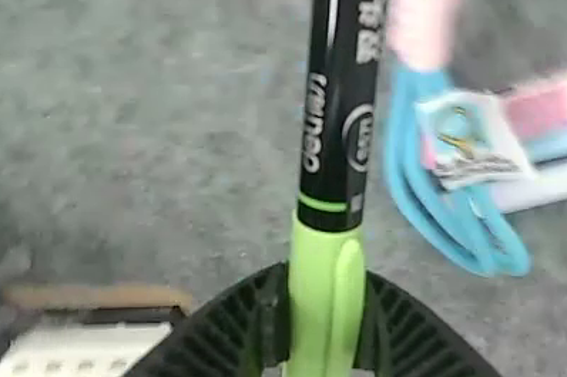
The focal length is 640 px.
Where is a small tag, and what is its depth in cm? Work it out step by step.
Pixel: (473, 147)
Endpoints: (468, 91), (483, 181)
Size in the image = √((483 - 468)² + (181 - 91)²) = 91 px
True size ≈ 3.1 cm
Depth = focal length · true size / size in the image = 640 · 3.1 / 91 = 21.8 cm
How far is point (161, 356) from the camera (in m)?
0.10
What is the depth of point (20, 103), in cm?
20.7
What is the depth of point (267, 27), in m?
0.20
